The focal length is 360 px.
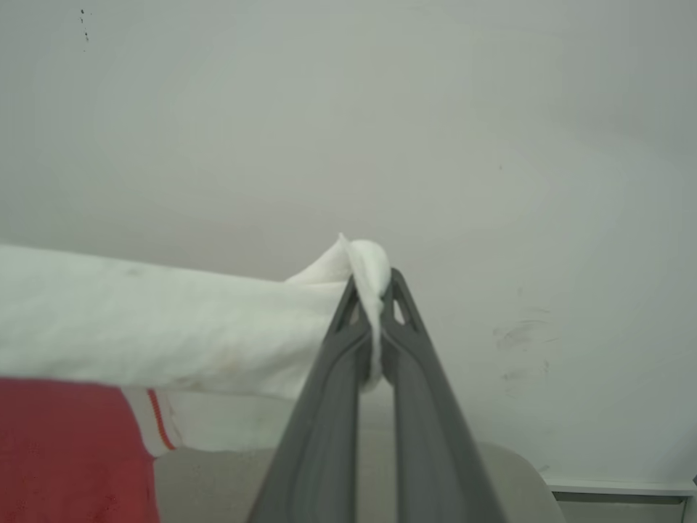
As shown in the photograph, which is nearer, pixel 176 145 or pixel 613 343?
pixel 176 145

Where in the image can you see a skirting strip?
[622, 489]

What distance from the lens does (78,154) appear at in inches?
20.00

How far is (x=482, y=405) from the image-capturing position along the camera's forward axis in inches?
25.25

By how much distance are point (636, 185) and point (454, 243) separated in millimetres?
257

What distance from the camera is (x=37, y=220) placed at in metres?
0.557

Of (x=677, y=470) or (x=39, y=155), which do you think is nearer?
(x=39, y=155)

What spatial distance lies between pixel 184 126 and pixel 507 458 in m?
0.649

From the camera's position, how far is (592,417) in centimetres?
63.4

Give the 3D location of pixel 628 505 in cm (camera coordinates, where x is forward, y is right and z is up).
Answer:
(71.7, 62.0, -54.5)

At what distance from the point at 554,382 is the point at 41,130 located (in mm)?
887

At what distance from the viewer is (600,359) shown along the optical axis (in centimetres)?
57.6

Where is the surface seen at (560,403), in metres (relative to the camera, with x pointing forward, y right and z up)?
(0.625, 0.392, -0.264)

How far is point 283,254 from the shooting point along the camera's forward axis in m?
0.544

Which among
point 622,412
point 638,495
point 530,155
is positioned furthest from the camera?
point 638,495

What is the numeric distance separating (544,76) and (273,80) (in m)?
0.330

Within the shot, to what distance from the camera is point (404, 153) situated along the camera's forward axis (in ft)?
1.521

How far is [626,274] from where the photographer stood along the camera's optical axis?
504 millimetres
